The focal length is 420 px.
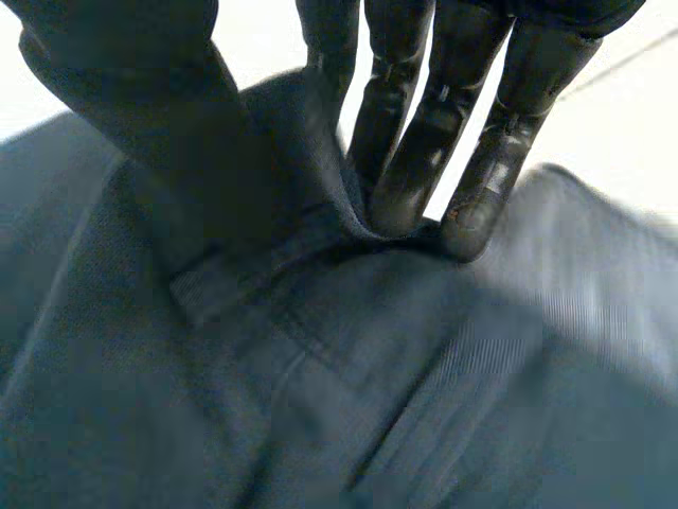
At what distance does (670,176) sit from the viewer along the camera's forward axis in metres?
0.62

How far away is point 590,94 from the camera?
30.51 inches

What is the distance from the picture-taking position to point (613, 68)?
2.452ft

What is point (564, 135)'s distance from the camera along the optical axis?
78.3 centimetres

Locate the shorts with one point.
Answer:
(319, 403)

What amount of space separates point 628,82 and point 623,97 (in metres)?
0.03

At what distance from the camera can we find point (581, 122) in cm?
76.8

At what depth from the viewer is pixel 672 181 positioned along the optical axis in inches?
24.16

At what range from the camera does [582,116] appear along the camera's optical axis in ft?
2.53

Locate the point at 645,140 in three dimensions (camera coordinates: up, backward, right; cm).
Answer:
(17.8, -66.6, 50.0)

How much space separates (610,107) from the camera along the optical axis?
73.4cm

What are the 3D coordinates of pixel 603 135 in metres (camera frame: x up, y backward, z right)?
(0.203, -0.723, 0.469)
